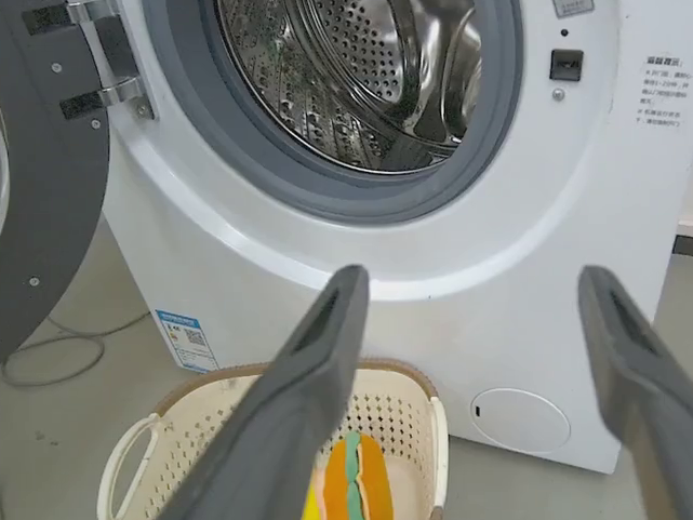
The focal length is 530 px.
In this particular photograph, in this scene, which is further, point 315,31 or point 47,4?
point 315,31

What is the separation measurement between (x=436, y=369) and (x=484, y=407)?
0.240 ft

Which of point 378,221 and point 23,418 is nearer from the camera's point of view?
point 378,221

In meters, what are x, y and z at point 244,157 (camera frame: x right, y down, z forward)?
(-0.098, -0.102, 0.553)

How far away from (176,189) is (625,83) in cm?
46.5

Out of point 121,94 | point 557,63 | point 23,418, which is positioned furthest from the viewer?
point 23,418

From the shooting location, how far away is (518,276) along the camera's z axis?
0.456 meters

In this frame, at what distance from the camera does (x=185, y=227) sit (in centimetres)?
62.9

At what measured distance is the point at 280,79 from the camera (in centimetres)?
71.3

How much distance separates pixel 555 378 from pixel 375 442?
218 mm

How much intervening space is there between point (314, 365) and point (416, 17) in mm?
774

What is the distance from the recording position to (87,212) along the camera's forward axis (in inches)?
21.86

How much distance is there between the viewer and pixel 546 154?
0.397 m

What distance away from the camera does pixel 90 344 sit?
97.6 cm

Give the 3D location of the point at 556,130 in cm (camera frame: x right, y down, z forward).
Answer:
(15.9, -10.0, 38.3)

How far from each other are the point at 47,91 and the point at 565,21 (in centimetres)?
43.0

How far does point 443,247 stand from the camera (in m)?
0.498

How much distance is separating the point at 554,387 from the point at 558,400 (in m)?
0.020

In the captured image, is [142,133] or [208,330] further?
[208,330]

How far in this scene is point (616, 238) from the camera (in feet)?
1.275

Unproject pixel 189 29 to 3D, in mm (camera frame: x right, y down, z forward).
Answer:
(-142, -213, 522)

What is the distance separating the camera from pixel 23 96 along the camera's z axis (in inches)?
19.15

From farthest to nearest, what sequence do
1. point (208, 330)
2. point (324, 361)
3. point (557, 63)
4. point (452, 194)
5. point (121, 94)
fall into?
point (208, 330)
point (121, 94)
point (452, 194)
point (557, 63)
point (324, 361)
